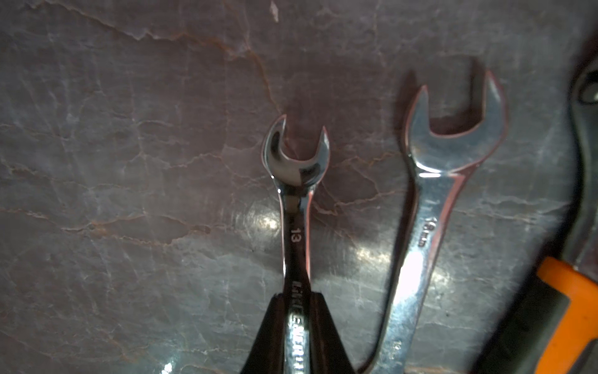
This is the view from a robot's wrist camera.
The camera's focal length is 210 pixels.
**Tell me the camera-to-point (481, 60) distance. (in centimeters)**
7.1 cm

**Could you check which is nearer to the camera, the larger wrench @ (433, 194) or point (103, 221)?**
the larger wrench @ (433, 194)

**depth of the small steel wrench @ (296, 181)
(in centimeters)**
8.7 cm

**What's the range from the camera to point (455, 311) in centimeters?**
10.1 cm

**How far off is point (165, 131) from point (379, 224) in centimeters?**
10.6 cm

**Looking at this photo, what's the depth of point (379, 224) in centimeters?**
9.4 cm

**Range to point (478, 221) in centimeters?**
8.7 cm

